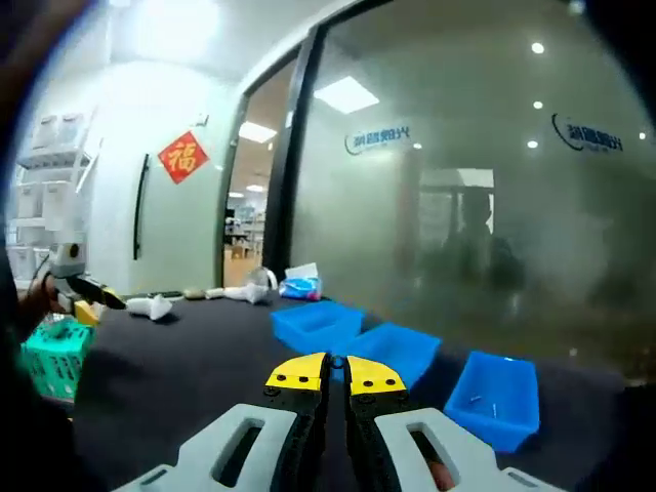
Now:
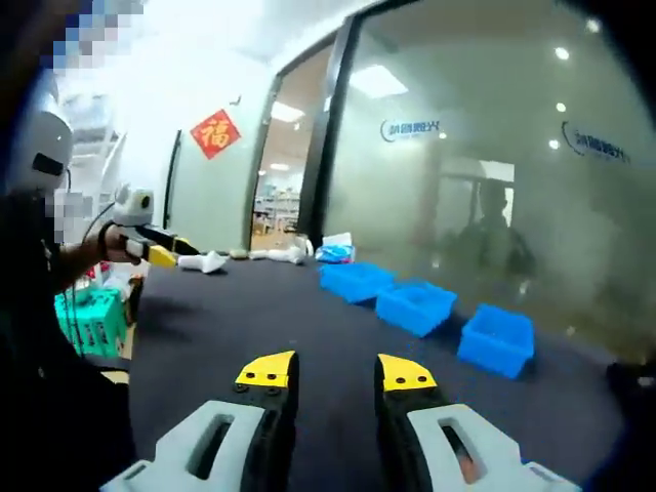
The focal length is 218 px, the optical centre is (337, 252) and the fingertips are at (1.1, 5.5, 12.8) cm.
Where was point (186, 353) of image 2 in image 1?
[128, 418]
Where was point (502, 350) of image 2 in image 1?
[501, 428]
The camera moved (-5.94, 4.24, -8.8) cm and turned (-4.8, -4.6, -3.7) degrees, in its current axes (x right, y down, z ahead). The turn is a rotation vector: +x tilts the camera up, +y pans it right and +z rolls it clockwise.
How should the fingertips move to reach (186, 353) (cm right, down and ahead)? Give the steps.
In image 1: (128, 418)
Lens distortion: too large to triangulate
Estimated depth ≈ 19.6 cm
Right of the camera ≈ -18.5 cm
Down from the camera ≈ 12.2 cm
From the fingertips = (right, down, depth) - fingertips = (-18.5, 12.2, 19.6) - (1.1, 5.5, 12.8) = (-19.6, 6.7, 6.8) cm
Would the fingertips close on that exact spot? no
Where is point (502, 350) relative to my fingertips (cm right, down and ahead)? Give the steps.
In image 1: (501, 428)
Lens distortion: too large to triangulate
Estimated depth ≈ 21.3 cm
Right of the camera ≈ 22.7 cm
Down from the camera ≈ 13.4 cm
From the fingertips = (right, down, depth) - fingertips = (22.7, 13.4, 21.3) - (1.1, 5.5, 12.8) = (21.6, 7.9, 8.5) cm
Would the fingertips close on that exact spot? no
